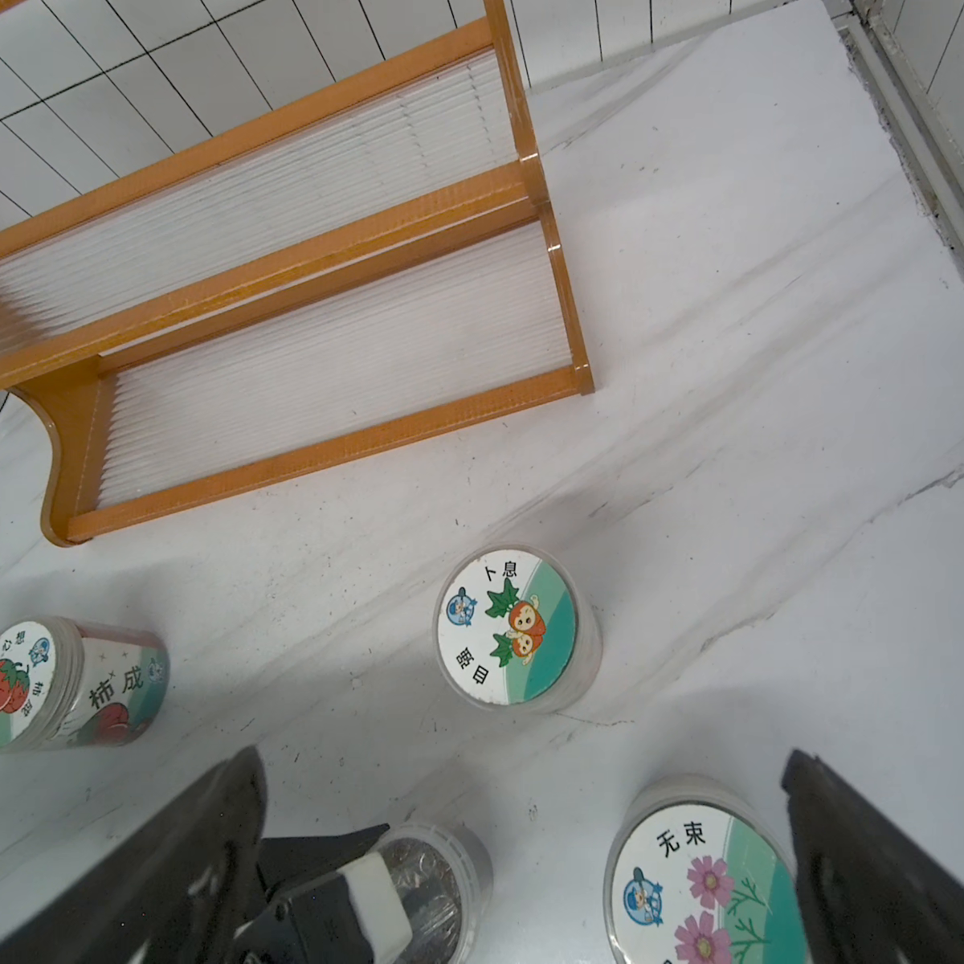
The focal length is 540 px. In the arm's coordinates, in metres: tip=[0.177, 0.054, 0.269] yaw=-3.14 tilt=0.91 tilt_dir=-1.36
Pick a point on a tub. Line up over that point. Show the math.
Tub: at (437, 876)
Going straight down, the gripper lands at: (627, 755)
Error right in the picture ≈ -0.093 m
Error up in the picture ≈ -0.051 m
Picture right, in the arm's axes = (cos(yaw), sin(yaw)) = (cos(-3.14), sin(-3.14)) = (-1.000, -0.002)
Picture up, in the arm's axes = (-sin(yaw), cos(yaw)) = (0.002, -1.000)
Move = error right × picture right + error up × picture up = -0.093 × (-1.000, -0.002) + (-0.051) × (0.002, -1.000) = (0.093, 0.051) m
Target = tip + move = (0.177, 0.054) + (0.093, 0.051) = (0.270, 0.105) m
Length of the move = √(0.093² + 0.051²) = 0.106 m
Lined up already (within 0.02 m)? 0.106 ≥ 0.02, so no
